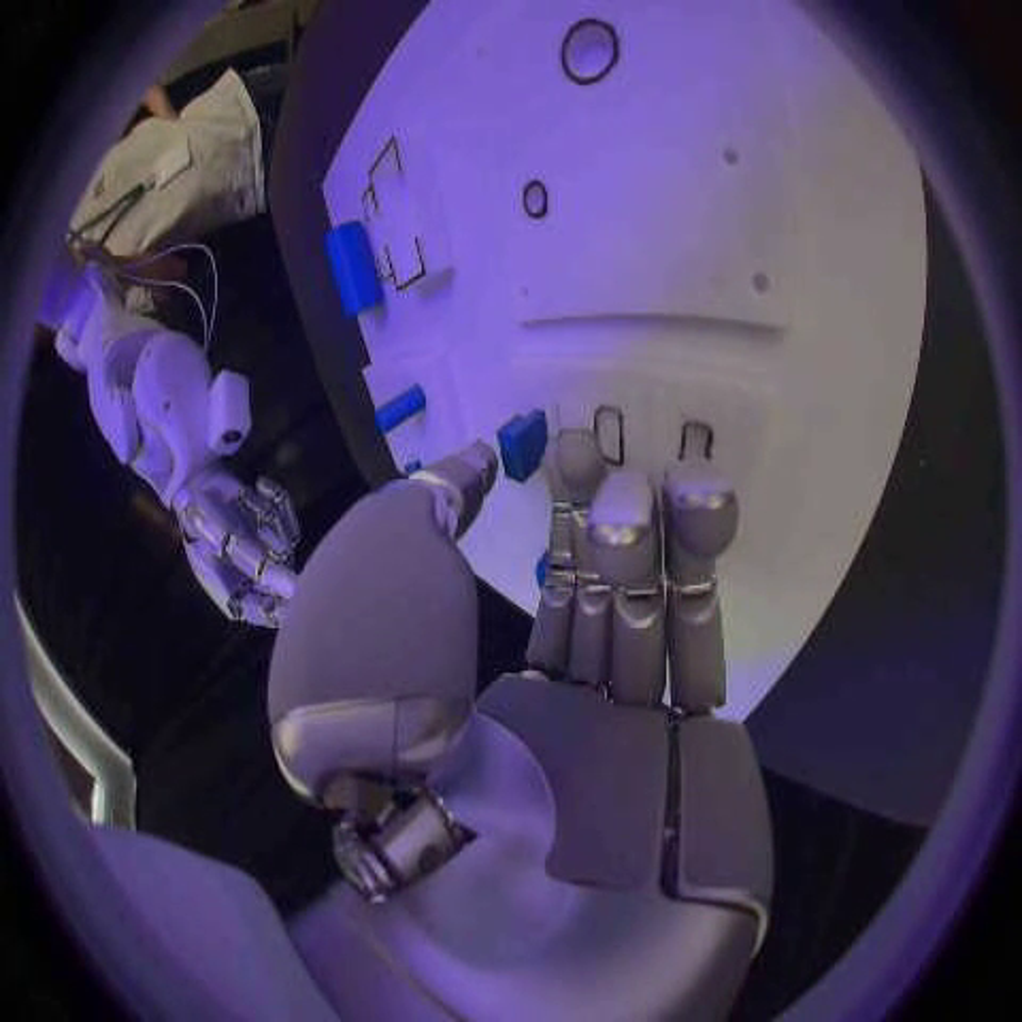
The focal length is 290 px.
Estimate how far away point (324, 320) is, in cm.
33.9
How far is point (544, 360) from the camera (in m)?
0.131
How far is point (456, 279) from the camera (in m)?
0.142
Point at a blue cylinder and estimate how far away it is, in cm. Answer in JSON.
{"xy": [409, 403], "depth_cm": 19.5}
